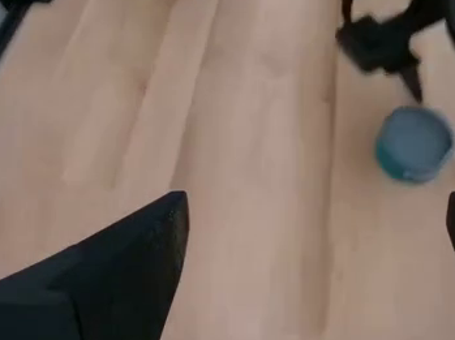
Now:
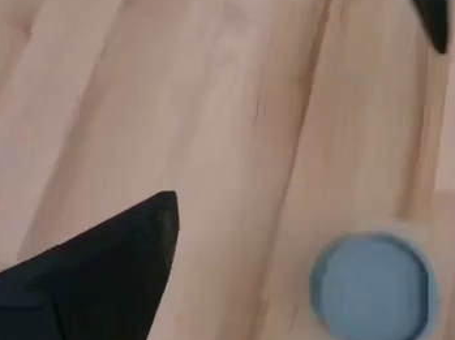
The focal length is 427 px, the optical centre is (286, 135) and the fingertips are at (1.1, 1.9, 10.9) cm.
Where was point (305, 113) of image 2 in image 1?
[334, 117]
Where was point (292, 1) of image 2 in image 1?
[311, 53]
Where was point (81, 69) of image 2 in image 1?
[182, 108]
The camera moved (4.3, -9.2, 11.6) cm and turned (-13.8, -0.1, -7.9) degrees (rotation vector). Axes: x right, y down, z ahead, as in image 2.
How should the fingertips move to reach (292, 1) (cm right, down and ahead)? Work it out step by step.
Same point in image 1: (311, 53)
Lens distortion: small
With the camera's turn undone = (311, 53) rotated by (13.8, 0.1, 7.9) degrees = (333, -56)
Disparity in y = -56 − 1 = -57 px
Pixels from centre = -56 − 135 = -191 px
Depth = (focal length × move down − pixels from centre × move ahead) ÷ disparity = (427 × (-9.2) − (-191) × 11.6) ÷ (-57) = (-3928.4 − (-2215.6)) ÷ (-57) = -1712.8 ÷ (-57) = 30.0 cm
Right of the camera = (x − centre x) × depth ÷ focal length = (292 − 286) × 30.0 ÷ 427 = 0.4 cm
Down from the camera = (y − centre y) × depth ÷ focal length = (1 − 135) × 30.0 ÷ 427 = -9.4 cm
From the fingertips = (right, down, depth) − fingertips = (0.4, -9.4, 30.0) − (1.1, 1.9, 10.9) = (-0.7, -11.3, 19.1) cm
Between the fingers? no
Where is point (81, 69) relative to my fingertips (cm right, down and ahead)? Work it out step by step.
Same point in image 1: (182, 108)
Lens distortion: small
With the camera's turn undone = (182, 108) rotated by (13.8, 0.1, 7.9) degrees = (190, -14)
Disparity in x = 190 − 81 = 109 px
Pixels from centre = 190 − 286 = -96 px
Depth = (focal length × move right − pixels from centre × move ahead) ÷ disparity = (427 × 4.3 − (-96) × 11.6) ÷ 109 = (1836.1 − (-1113.6)) ÷ 109 = 2949.7 ÷ 109 = 27.1 cm
Right of the camera = (x − centre x) × depth ÷ focal length = (81 − 286) × 27.1 ÷ 427 = -13.0 cm
Down from the camera = (y − centre y) × depth ÷ focal length = (69 − 135) × 27.1 ÷ 427 = -4.2 cm
From the fingertips = (right, down, depth) − fingertips = (-13.0, -4.2, 27.1) − (1.1, 1.9, 10.9) = (-14.1, -6.1, 16.2) cm
Between the fingers? no
